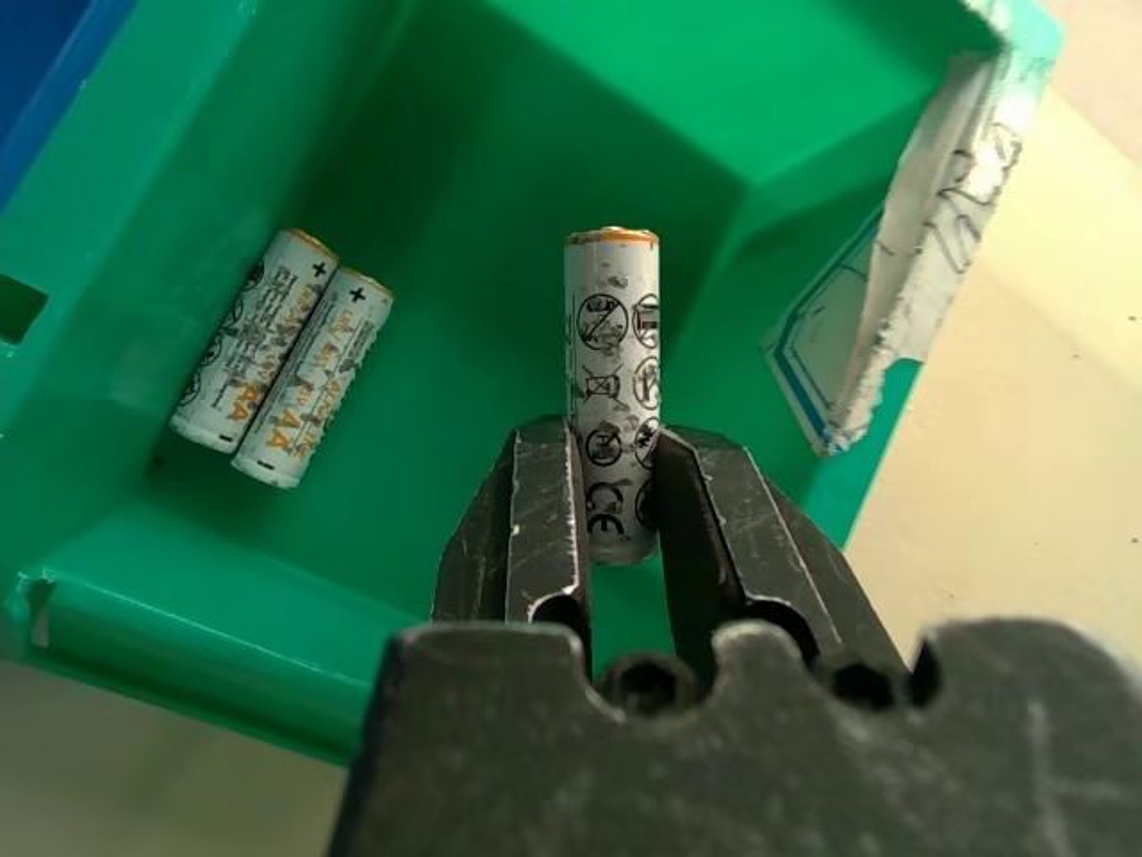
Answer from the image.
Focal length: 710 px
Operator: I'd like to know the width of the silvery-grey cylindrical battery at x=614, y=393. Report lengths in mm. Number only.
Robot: 13
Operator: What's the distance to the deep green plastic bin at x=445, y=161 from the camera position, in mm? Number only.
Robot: 179
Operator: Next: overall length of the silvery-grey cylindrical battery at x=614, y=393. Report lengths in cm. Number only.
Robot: 4.6
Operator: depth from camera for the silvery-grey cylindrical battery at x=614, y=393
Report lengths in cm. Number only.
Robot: 9.7
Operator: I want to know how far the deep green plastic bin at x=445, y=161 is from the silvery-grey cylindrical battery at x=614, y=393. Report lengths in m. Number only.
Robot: 0.109
